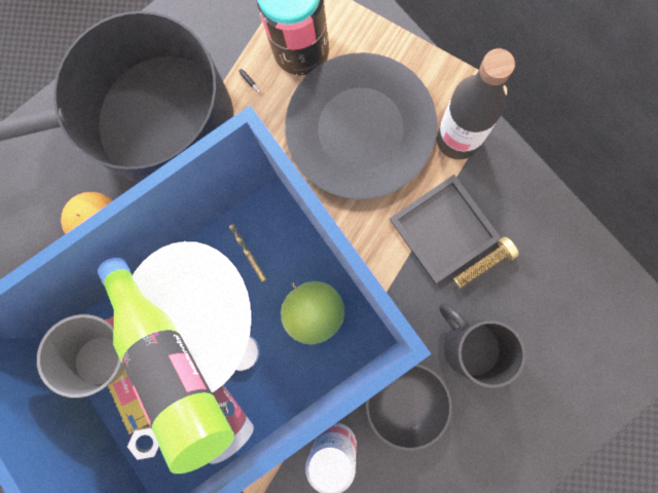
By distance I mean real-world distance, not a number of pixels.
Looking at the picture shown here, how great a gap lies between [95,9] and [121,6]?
3.31 inches

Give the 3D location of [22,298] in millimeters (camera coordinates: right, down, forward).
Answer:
(-323, 55, 608)

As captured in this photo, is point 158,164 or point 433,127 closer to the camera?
point 158,164

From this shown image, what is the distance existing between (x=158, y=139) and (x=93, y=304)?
9.55 inches

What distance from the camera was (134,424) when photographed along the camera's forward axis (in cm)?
68.2

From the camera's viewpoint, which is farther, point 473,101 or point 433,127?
point 433,127

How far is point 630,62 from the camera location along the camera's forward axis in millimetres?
759

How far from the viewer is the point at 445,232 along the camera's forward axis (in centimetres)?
76.8

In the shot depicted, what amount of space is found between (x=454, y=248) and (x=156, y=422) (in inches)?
17.27

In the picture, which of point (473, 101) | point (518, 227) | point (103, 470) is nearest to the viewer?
point (473, 101)

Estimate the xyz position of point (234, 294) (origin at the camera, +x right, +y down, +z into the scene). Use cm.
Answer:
(-9.4, 4.8, 57.7)

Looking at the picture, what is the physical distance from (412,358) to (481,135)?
0.970ft

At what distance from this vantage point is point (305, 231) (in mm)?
779

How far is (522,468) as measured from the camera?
0.728m

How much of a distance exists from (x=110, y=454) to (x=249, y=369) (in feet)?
0.653

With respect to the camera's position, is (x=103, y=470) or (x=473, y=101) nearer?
(x=473, y=101)

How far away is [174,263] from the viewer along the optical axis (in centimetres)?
61.1

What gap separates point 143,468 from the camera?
0.750 meters

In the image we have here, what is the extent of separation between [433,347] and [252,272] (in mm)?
258

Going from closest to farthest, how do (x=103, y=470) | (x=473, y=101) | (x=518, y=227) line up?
(x=473, y=101), (x=103, y=470), (x=518, y=227)

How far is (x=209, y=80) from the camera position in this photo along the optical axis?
0.813m

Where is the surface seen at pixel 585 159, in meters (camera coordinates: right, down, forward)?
(0.455, -0.154, 1.026)

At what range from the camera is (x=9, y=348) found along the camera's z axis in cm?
67.5
